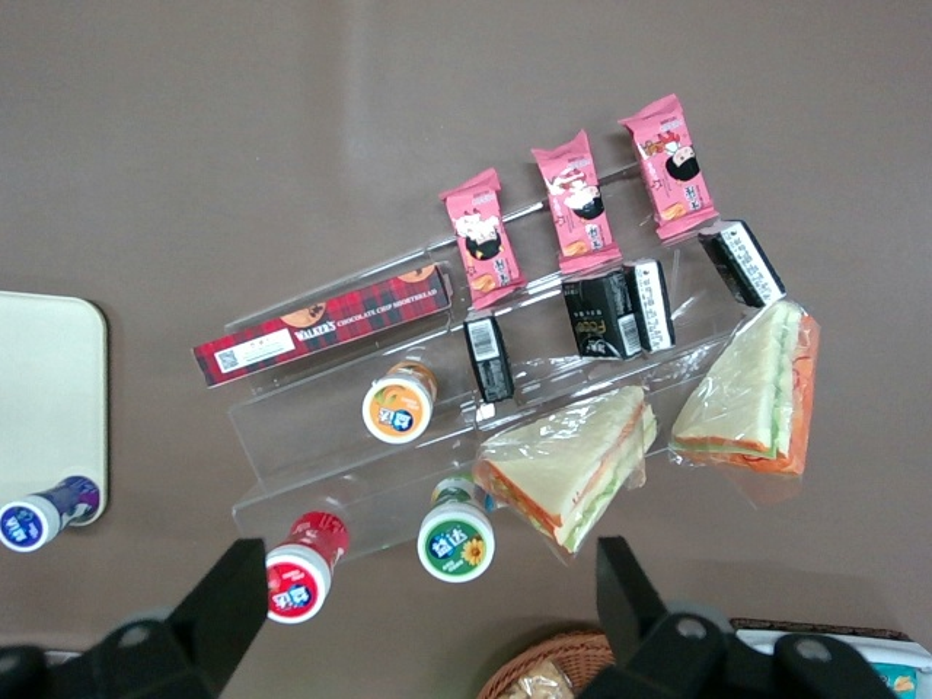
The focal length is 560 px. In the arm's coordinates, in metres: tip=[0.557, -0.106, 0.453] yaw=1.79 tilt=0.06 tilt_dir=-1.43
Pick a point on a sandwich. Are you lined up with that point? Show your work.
Sandwich: pixel (558, 466)
Where the gripper would land: (484, 367)
Error right in the image ~ 0.054 m
Error up in the image ~ -0.057 m
Image right, in the arm's axes = (cos(yaw), sin(yaw)) = (cos(1.79), sin(1.79)) = (-0.217, 0.976)
Image up, in the arm's axes = (-sin(yaw), cos(yaw)) = (-0.976, -0.217)
Move = error right * image right + error up * image up = 0.054 * (-0.217, 0.976) + (-0.057) * (-0.976, -0.217) = (0.044, 0.065) m
Goal = tip + move = (0.557, -0.106) + (0.044, 0.065) = (0.601, -0.041) m
Length of the move = sqrt(0.044**2 + 0.065**2) = 0.078 m
Lined up (within 0.02 m)? 0.078 >= 0.02, so no
